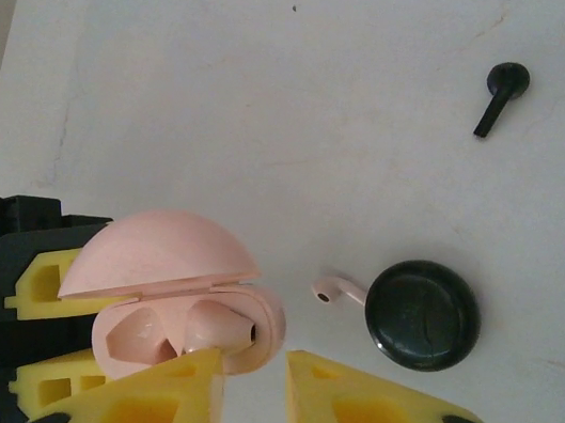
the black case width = 4.8 centimeters
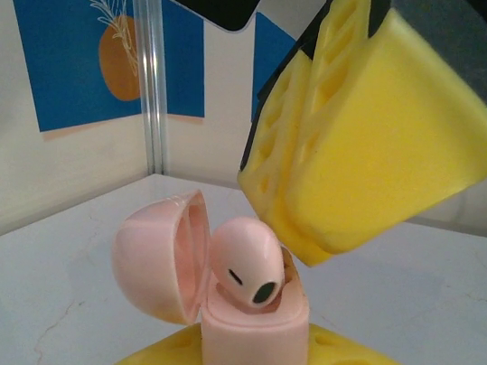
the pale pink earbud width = 1.4 centimeters
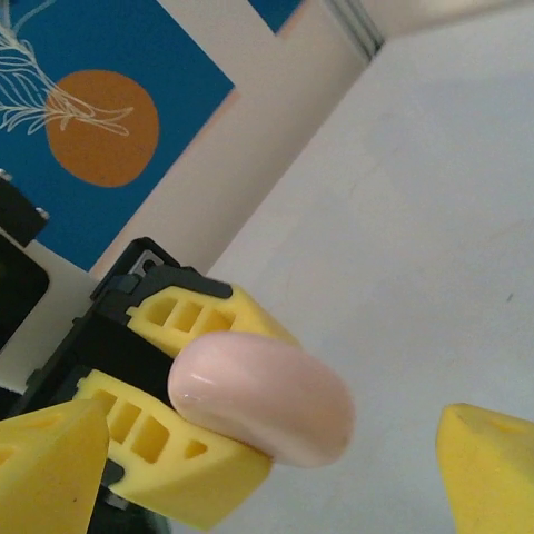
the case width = 2.6 centimeters
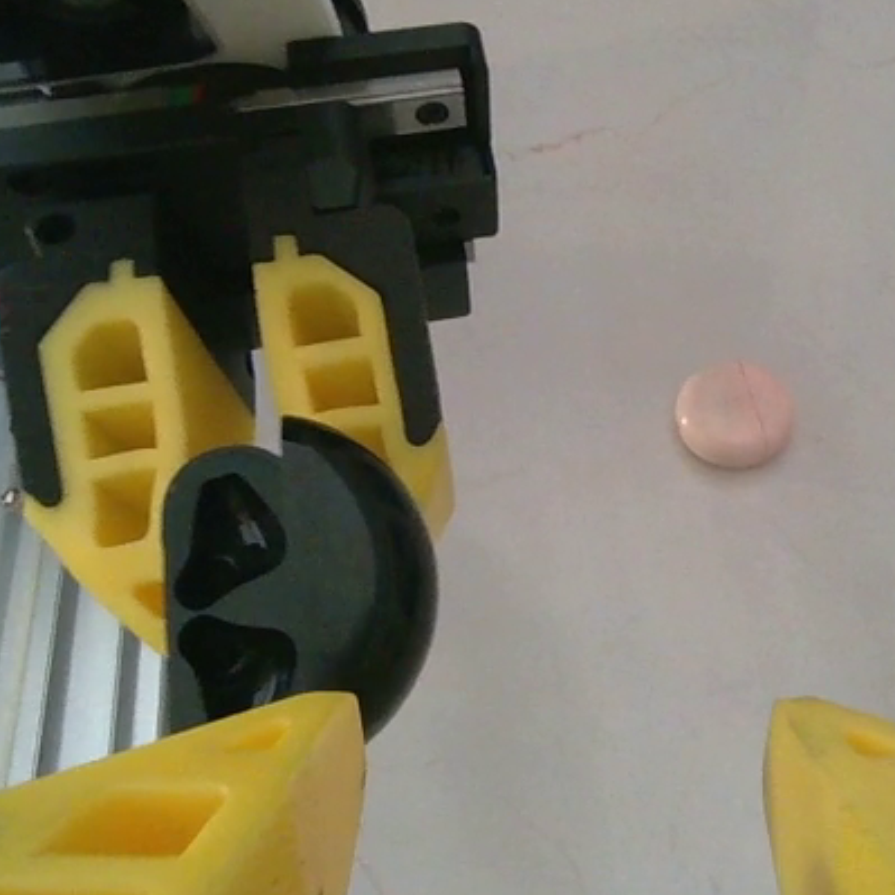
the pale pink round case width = 5.0 centimeters
